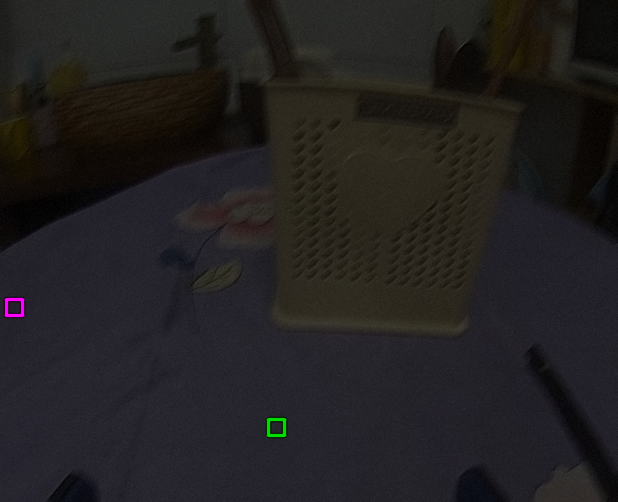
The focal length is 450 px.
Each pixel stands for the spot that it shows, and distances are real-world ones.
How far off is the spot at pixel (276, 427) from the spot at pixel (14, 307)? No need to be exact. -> ~24cm
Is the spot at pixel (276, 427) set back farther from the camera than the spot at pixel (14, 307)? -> no
